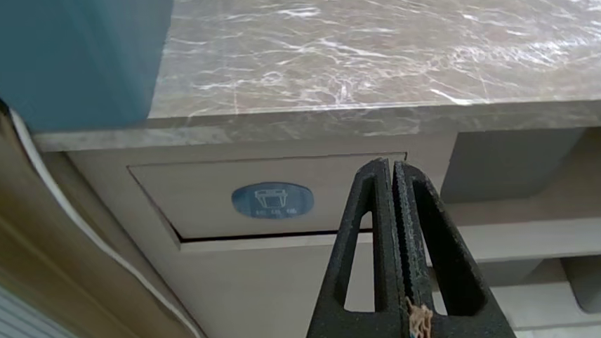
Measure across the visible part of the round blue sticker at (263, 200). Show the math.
Real size: about 10.1 cm
Opposite edges: (232, 200), (313, 200)
Size in pixels = 313 - 232 = 81 px
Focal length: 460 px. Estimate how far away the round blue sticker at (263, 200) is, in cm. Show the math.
Depth = focal length * real size / size in pixels = 460 * 10.1 / 81 = 57.4 cm
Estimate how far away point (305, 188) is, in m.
0.566
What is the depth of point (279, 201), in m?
0.590
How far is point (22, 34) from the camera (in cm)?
29.5
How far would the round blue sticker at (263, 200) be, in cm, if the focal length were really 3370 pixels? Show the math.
Depth = focal length * real size / size in pixels = 3370 * 10.1 / 81 = 420.2 cm
